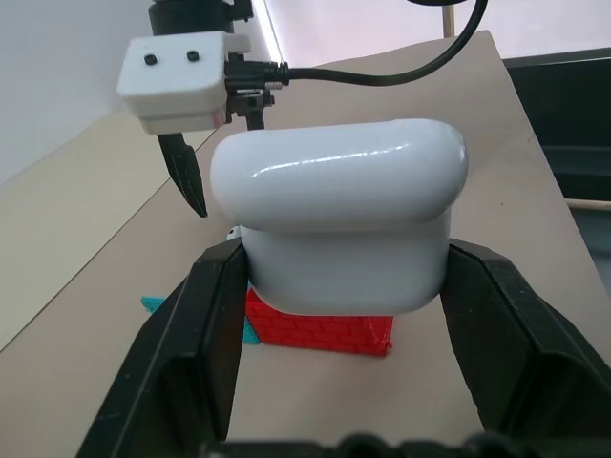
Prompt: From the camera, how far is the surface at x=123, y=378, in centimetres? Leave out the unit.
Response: 6.1

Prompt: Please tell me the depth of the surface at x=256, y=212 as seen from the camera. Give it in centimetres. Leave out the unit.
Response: 7.5

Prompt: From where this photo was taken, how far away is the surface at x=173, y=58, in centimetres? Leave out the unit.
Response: 16.0

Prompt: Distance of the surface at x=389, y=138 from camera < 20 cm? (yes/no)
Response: yes

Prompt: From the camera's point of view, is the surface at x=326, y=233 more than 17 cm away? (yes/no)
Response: no

